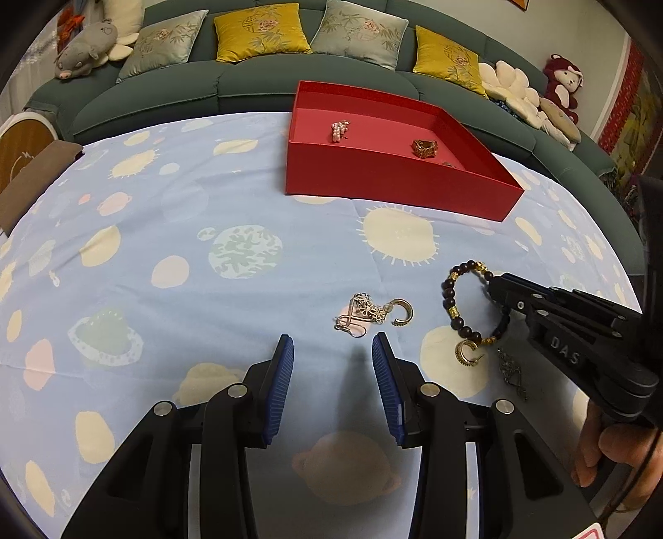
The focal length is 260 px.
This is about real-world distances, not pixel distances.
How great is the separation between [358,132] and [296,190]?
17.5 cm

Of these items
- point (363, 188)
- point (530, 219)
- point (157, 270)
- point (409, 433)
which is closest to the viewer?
point (409, 433)

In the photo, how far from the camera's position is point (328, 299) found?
155mm

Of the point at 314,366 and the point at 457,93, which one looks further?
the point at 457,93

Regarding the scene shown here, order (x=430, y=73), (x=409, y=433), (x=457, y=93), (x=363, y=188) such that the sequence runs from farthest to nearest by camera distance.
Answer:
(x=430, y=73) → (x=457, y=93) → (x=363, y=188) → (x=409, y=433)

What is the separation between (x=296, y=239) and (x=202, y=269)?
6.9 cm

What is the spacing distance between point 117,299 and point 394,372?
17.5 cm

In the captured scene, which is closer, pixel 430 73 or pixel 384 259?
pixel 384 259

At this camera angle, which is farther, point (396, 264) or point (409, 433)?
point (396, 264)

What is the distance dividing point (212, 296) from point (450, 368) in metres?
0.152

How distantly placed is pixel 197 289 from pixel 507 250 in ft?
0.888

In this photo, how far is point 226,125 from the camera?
0.281 meters

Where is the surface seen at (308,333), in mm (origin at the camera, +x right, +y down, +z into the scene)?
(-14, 30, 141)

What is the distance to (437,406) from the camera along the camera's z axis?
6.9 cm

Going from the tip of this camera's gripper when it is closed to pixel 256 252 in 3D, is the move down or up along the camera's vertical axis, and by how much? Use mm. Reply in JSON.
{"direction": "up", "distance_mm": 53}

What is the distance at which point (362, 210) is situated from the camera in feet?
0.677

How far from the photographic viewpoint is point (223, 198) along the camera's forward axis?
195 millimetres

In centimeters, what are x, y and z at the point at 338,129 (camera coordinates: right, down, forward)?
(0.7, -17.9, 27.1)

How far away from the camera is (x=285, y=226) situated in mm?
185

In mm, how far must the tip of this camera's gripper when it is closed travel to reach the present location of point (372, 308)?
38

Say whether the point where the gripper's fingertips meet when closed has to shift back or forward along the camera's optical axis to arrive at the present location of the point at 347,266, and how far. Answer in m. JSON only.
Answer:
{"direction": "forward", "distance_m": 0.041}

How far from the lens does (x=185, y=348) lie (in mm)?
123

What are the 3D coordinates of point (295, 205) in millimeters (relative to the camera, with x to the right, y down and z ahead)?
(-30, -59, 200)

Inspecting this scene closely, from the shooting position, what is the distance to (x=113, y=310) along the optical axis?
123 millimetres

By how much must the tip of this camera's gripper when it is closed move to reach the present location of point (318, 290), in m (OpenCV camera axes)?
(-0.009, -0.028, 0.027)

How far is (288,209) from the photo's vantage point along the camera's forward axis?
0.196 meters

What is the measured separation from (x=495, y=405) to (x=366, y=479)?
0.076 m
